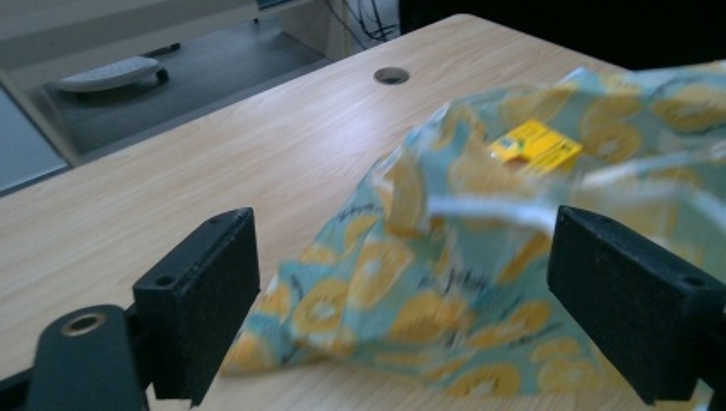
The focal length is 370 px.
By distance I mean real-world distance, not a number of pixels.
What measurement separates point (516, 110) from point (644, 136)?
0.253 ft

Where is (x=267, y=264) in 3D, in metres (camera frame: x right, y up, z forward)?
(-0.079, -0.049, 0.309)

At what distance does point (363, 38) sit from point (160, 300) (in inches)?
74.41

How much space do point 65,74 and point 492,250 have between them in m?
1.399

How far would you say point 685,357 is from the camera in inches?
2.37

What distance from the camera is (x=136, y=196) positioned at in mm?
369

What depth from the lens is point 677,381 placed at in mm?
62

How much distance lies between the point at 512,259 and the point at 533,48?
48.2 centimetres

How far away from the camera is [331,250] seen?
0.292 m

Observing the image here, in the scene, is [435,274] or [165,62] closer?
[435,274]

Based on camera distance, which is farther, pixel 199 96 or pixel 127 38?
pixel 199 96

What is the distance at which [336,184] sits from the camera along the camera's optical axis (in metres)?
0.372

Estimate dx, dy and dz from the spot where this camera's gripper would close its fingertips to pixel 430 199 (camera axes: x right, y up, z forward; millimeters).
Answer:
(30, 11, 108)

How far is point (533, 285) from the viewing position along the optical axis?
210 millimetres

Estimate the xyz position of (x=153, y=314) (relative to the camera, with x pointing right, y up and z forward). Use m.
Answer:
(-0.035, -0.018, 0.062)

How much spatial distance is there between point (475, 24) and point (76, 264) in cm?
63.9

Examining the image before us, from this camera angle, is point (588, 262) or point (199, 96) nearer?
point (588, 262)

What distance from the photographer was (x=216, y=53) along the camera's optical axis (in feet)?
6.071

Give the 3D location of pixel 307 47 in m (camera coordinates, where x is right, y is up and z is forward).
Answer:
(-0.284, 0.804, 1.877)

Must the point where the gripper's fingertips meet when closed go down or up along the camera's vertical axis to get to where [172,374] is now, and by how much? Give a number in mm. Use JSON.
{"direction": "down", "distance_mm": 22}

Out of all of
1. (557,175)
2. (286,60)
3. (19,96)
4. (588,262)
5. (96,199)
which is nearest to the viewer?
(588,262)

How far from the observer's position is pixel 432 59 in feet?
1.779

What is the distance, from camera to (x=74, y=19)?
3.453 ft

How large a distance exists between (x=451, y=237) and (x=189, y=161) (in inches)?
12.22

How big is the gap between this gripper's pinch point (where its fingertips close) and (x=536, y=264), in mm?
125

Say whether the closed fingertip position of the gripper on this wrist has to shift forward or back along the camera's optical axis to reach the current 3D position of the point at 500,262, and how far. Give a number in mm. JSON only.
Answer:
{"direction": "forward", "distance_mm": 89}

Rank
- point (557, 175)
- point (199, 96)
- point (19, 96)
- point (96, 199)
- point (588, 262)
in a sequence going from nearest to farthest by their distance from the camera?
1. point (588, 262)
2. point (557, 175)
3. point (96, 199)
4. point (19, 96)
5. point (199, 96)
